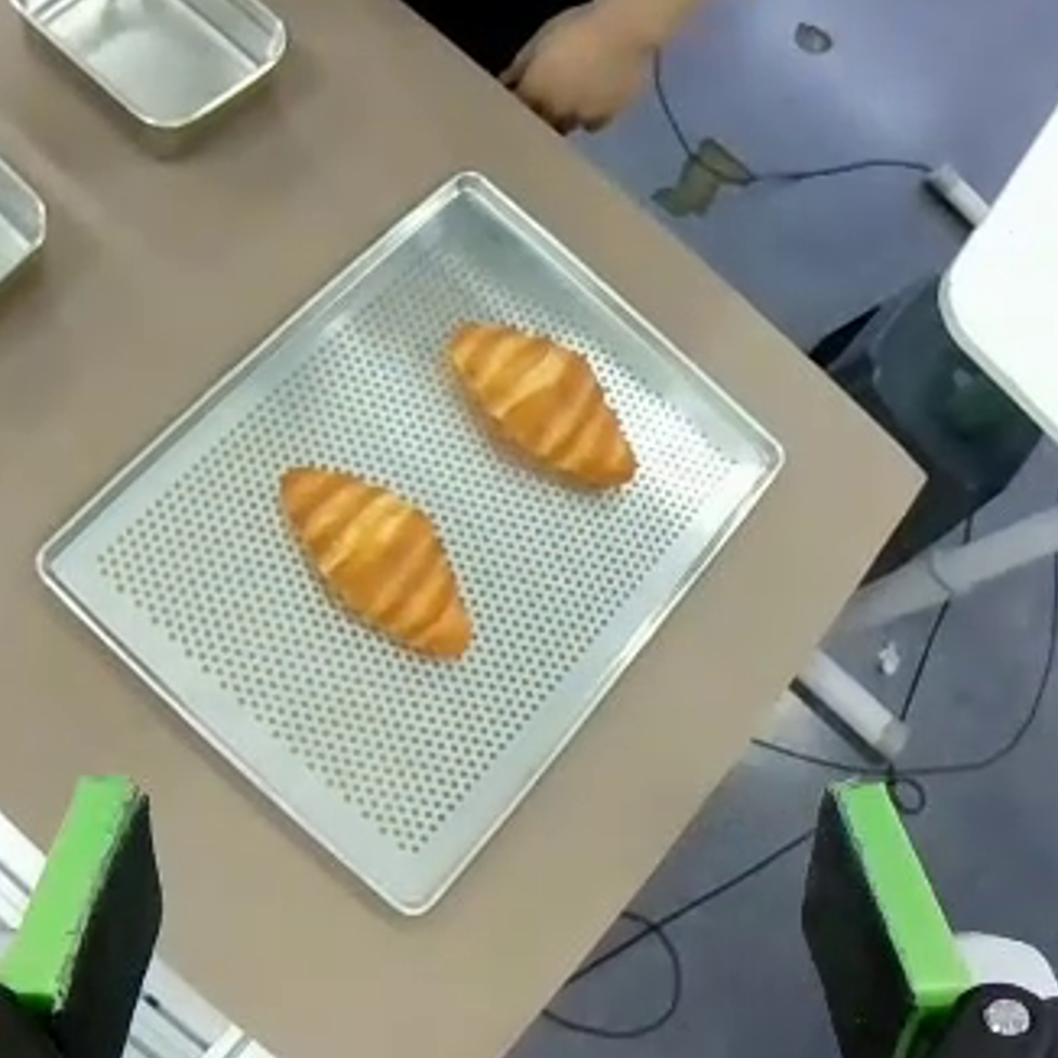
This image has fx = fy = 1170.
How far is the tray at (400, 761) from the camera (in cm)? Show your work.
Real span ~ 31.0 cm
Opposite edges: (241, 364), (604, 693)
Span in the image = sqrt((604 - 241)**2 + (693 - 364)**2) = 490 px
Depth = focal length * real span / span in the image = 1170 * 31.0 / 490 = 74.0 cm
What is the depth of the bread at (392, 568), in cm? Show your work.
Real span ~ 14.5 cm
Opposite edges: (296, 471), (468, 644)
Span in the image = sqrt((468 - 296)**2 + (644 - 471)**2) = 244 px
Depth = focal length * real span / span in the image = 1170 * 14.5 / 244 = 69.5 cm
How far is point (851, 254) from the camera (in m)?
2.056
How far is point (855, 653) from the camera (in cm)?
178.0
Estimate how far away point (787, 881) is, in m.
1.651
